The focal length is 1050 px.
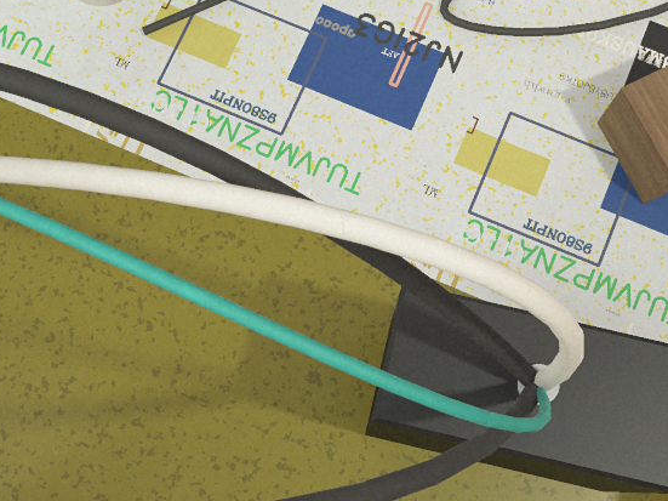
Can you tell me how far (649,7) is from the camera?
1.931ft

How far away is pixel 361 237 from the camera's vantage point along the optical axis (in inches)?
11.65

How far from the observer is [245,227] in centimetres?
56.3

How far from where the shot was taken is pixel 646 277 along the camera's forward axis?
1.821ft

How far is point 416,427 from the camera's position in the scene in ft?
1.370

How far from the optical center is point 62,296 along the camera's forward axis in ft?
1.823

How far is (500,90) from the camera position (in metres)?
0.579

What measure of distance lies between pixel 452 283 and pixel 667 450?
0.169 meters

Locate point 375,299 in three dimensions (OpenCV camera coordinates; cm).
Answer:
(2.2, 2.6, 55.4)

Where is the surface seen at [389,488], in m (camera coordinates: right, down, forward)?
(0.016, 0.066, 0.292)

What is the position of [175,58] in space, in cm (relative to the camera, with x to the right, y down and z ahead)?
(-8.8, -10.7, 58.4)

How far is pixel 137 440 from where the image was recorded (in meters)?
0.539

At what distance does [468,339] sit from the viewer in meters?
0.425
